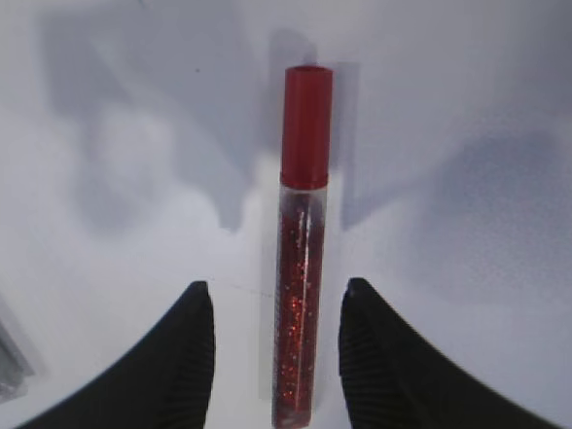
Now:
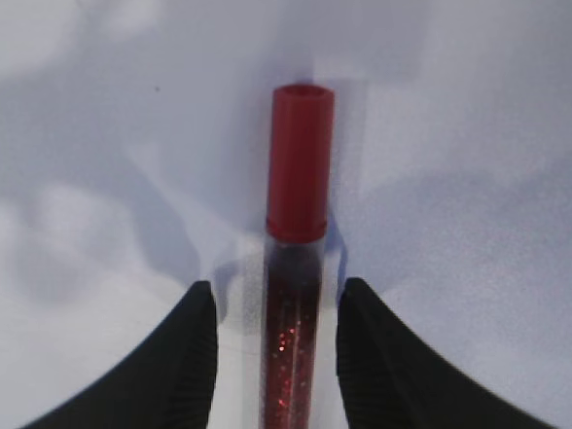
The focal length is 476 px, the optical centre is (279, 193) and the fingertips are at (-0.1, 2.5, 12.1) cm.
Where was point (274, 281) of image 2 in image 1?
[287, 222]
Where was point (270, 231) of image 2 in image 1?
[283, 180]
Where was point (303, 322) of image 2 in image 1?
[311, 259]
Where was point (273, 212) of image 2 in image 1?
[286, 165]
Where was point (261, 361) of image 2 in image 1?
[276, 295]
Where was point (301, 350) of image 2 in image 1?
[309, 284]
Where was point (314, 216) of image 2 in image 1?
[319, 169]
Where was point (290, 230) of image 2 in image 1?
[299, 180]
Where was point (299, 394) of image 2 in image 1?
[307, 323]
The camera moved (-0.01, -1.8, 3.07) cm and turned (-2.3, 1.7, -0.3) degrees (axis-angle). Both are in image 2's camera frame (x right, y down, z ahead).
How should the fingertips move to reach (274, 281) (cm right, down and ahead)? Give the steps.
Match in image 1: (287, 222)
Lens distortion: small
Corrected for the turn = (287, 222) rotated by (2.3, -1.7, 0.3) degrees = (273, 203)
Shift in y = 203 − 281 = -78 px
Pixels from centre = 203 − 193 = 10 px
Depth = (focal length × move down − pixels from centre × move ahead) ÷ shift = (476 × (-1.8) − 10 × 3.07) ÷ (-78) = (-856.8 − 30.7) ÷ (-78) = -887.5 ÷ (-78) = 11.4 cm
Right of the camera = (x − centre x) × depth ÷ focal length = (274 − 279) × 11.4 ÷ 476 = -0.1 cm
Down from the camera = (y − centre y) × depth ÷ focal length = (281 − 193) × 11.4 ÷ 476 = 2.1 cm
Offset = (right, down, depth) − fingertips = (-0.1, 2.1, 11.4) − (-0.1, 2.5, 12.1) = (0.0, -0.4, -0.7) cm
Between the fingers? yes
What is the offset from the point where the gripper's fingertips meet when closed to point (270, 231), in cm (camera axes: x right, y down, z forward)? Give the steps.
Match in image 1: (283, 180)
Lens distortion: small
Corrected for the turn = (283, 180) rotated by (2.3, -1.7, 0.3) degrees = (269, 161)
Shift in y = 161 − 231 = -70 px
Pixels from centre = 161 − 193 = -32 px
Depth = (focal length × move down − pixels from centre × move ahead) ÷ shift = (476 × (-1.8) − (-32) × 3.07) ÷ (-70) = (-856.8 − (-98.24)) ÷ (-70) = -758.56 ÷ (-70) = 10.8 cm
Right of the camera = (x − centre x) × depth ÷ focal length = (270 − 279) × 10.8 ÷ 476 = -0.2 cm
Down from the camera = (y − centre y) × depth ÷ focal length = (231 − 193) × 10.8 ÷ 476 = 0.9 cm
Offset = (right, down, depth) − fingertips = (-0.2, 0.9, 10.8) − (-0.1, 2.5, 12.1) = (-0.1, -1.6, -1.3) cm
Between the fingers? no
